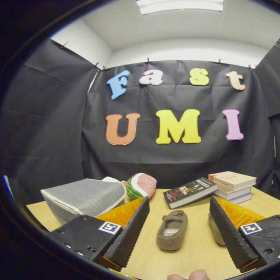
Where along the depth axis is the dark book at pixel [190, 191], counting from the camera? 20.3 in
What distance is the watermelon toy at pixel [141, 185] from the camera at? 24.0 in
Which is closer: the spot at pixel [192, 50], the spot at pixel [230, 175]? the spot at pixel [230, 175]
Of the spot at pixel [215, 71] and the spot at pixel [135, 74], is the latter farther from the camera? yes
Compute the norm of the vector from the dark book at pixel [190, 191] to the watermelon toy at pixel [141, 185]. 9.8 in
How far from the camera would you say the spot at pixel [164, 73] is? 42.0 in
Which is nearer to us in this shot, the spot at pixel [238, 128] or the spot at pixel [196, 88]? the spot at pixel [238, 128]
